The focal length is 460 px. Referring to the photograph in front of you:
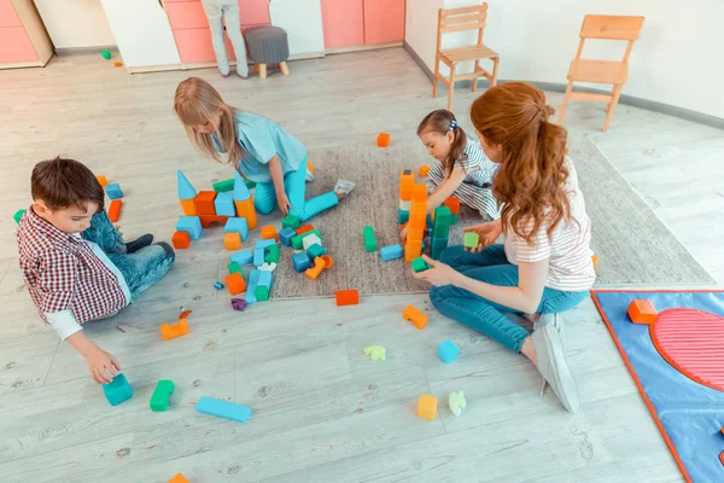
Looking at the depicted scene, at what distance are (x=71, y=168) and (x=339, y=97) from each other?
233 centimetres

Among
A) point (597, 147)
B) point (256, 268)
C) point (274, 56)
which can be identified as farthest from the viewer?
point (274, 56)

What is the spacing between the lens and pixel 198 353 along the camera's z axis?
5.76 ft

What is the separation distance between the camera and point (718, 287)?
1931 mm

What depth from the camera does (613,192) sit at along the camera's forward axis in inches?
96.7

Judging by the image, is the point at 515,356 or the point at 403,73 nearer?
the point at 515,356

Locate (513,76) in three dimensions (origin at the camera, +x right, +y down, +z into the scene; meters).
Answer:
(1.13, -1.23, 3.46)

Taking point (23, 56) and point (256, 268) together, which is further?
point (23, 56)

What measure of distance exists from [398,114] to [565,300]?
6.41 feet

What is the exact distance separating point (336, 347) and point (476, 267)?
2.18 feet

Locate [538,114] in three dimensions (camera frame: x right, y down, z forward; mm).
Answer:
(446, -321, 1173)

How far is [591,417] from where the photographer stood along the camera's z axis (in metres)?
1.52

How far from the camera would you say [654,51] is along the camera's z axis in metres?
3.03

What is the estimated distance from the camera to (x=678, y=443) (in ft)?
4.74

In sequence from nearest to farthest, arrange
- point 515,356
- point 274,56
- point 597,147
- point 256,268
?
point 515,356 → point 256,268 → point 597,147 → point 274,56

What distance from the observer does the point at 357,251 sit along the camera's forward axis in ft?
7.09

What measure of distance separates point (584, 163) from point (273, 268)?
1875mm

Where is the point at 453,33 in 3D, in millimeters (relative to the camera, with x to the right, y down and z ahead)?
(640, -1461, 3264)

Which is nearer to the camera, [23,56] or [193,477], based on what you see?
[193,477]

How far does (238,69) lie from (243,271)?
2326 millimetres

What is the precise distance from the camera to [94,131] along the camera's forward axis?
320 centimetres

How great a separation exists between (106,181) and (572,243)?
247 centimetres

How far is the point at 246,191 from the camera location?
2211 mm
